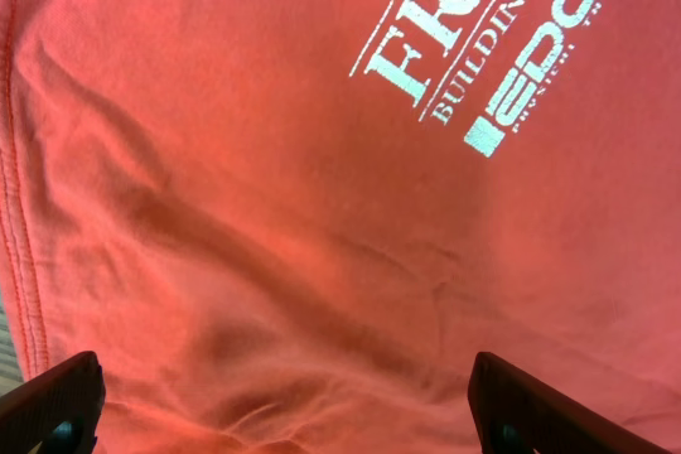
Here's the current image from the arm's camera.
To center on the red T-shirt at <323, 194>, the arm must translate right.
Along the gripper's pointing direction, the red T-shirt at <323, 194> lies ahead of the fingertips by 0.075 metres.
